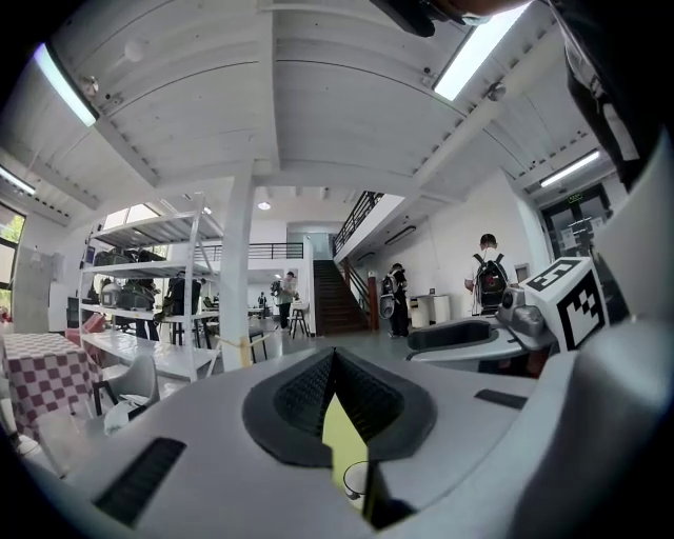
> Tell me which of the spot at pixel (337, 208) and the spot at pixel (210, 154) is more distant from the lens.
the spot at pixel (337, 208)
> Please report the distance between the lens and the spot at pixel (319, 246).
approximately 16.5 ft
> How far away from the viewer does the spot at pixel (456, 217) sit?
approximately 8.5 ft
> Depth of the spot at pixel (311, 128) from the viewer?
approximately 4.5 ft
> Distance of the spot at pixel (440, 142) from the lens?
approximately 4.8 ft
